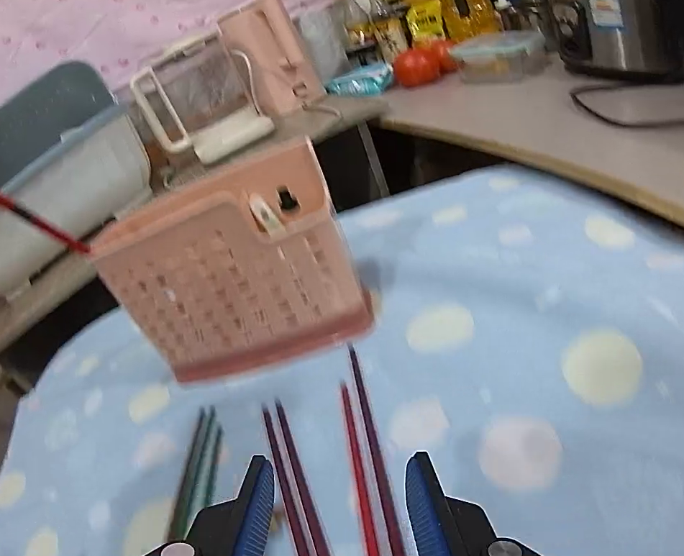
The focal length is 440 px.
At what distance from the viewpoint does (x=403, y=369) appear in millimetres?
301

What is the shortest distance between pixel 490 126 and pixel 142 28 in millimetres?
741

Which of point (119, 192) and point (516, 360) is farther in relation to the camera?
point (119, 192)

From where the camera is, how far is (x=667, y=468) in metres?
0.17

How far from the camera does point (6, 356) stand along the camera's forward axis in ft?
1.95

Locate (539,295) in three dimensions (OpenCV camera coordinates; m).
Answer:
(0.142, 0.008, 0.300)

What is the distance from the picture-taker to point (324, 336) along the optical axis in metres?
0.35

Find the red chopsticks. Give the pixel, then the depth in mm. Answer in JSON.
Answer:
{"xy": [373, 545], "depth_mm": 202}

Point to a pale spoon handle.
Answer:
(265, 218)

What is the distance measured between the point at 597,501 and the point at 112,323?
0.57 meters

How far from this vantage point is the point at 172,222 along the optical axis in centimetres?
28.2

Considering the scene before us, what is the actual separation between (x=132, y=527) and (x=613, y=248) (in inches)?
17.46

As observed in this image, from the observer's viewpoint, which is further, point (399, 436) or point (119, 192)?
point (119, 192)

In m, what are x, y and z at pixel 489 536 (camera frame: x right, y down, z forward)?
(0.030, 0.050, 0.074)

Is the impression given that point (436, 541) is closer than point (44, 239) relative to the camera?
Yes

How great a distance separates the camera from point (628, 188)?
347mm

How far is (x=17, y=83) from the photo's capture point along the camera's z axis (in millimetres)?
691

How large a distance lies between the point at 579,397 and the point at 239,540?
0.23 meters

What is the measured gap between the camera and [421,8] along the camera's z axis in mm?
871
